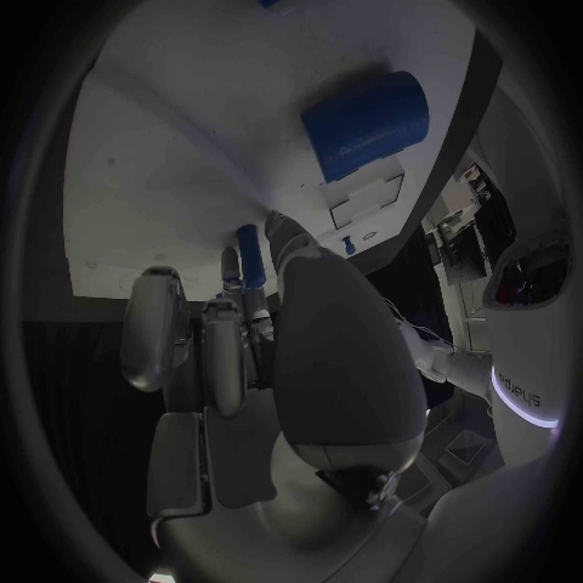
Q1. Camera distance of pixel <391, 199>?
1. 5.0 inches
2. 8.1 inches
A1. 1. 5.0 inches

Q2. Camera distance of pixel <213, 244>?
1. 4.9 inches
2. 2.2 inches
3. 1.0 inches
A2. 1. 4.9 inches

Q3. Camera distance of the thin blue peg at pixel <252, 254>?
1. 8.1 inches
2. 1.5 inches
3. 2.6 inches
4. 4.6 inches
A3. 4. 4.6 inches

